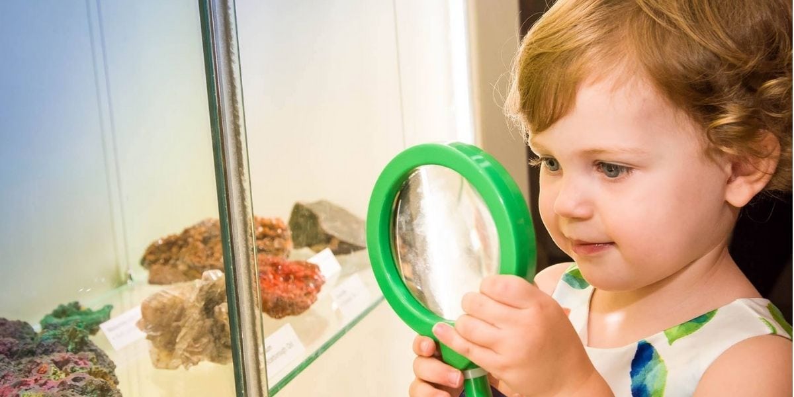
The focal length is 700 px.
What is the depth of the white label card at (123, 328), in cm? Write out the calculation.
Edge pixels: (100, 330), (141, 310)
Actual span ≈ 3.7 cm
Apparent span = √((141 − 100)² + (330 − 310)²) = 46 px
Distance from the camera = focal length × actual span ÷ apparent span = 700 × 3.7 ÷ 46 = 56.3 cm
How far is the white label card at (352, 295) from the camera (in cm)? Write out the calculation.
Edge pixels: (332, 309), (367, 284)
Actual span ≈ 5.8 cm
Apparent span = √((367 − 332)² + (309 − 284)²) = 43 px
Distance from the camera = focal length × actual span ÷ apparent span = 700 × 5.8 ÷ 43 = 94.4 cm
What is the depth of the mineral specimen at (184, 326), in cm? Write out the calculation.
Edge pixels: (185, 282), (185, 368)
Actual span ≈ 7.2 cm
Apparent span = 368 − 282 = 86 px
Distance from the camera = focal length × actual span ÷ apparent span = 700 × 7.2 ÷ 86 = 58.6 cm
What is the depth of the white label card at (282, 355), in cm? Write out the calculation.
Edge pixels: (267, 376), (305, 347)
Actual span ≈ 5.0 cm
Apparent span = √((305 − 267)² + (376 − 347)²) = 48 px
Distance from the camera = focal length × actual span ÷ apparent span = 700 × 5.0 ÷ 48 = 72.9 cm
